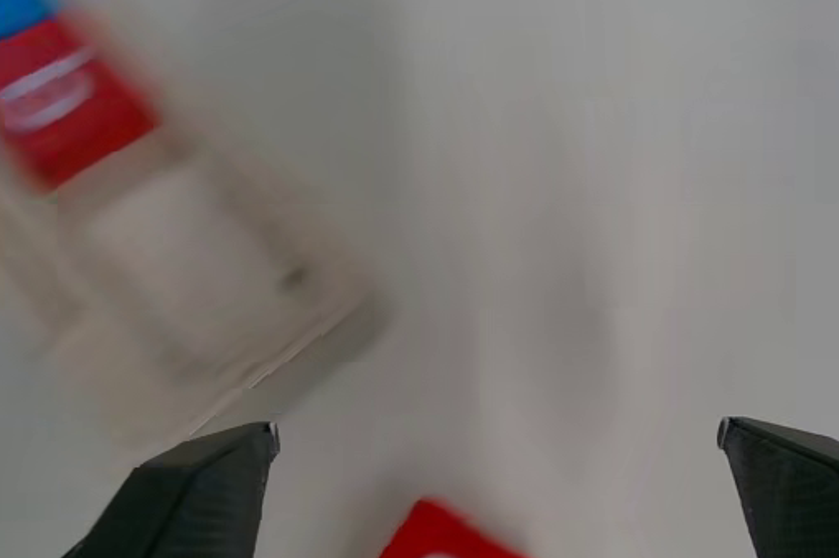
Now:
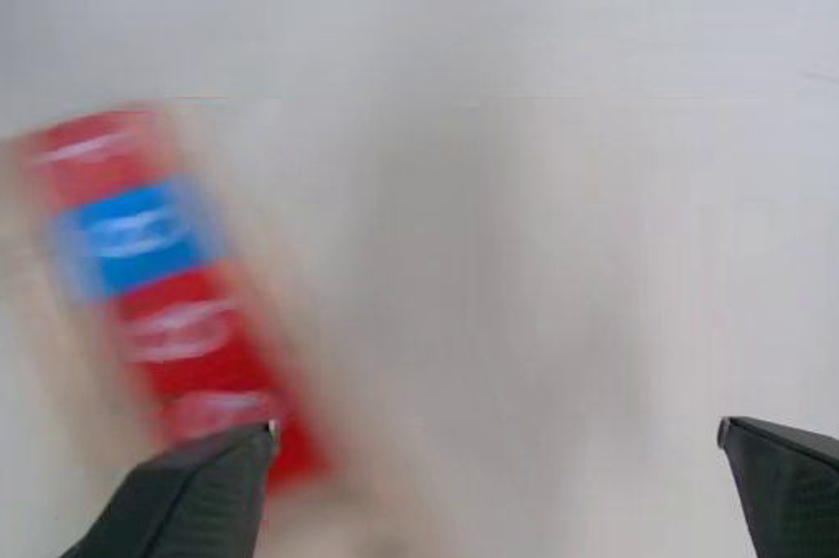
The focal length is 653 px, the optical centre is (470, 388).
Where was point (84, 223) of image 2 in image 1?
out of view
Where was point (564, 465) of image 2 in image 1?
[580, 246]
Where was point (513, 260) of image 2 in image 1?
[526, 40]
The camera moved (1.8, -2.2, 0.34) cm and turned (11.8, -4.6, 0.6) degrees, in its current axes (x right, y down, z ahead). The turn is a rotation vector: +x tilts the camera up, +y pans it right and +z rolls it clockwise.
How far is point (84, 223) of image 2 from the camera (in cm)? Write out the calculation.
Same point in image 1: out of view, so can't triangulate
Depth by eye ≈ 18.8 cm
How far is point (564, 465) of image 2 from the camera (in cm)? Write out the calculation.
Same point in image 1: (580, 246)
Lens distortion: small
With the camera's turn undone = (580, 246) rotated by (-11.8, 4.6, -0.6) degrees = (631, 380)
Disparity in y = 380 - 465 = -85 px
Pixels from centre = 380 - 388 = -8 px
Depth = (focal length × move down - pixels from centre × move ahead) / disparity = (653 × (-2.2) - (-8) × 0.34) / (-85) = (-1436.6 - (-2.72)) / (-85) = -1433.88 / (-85) = 16.9 cm
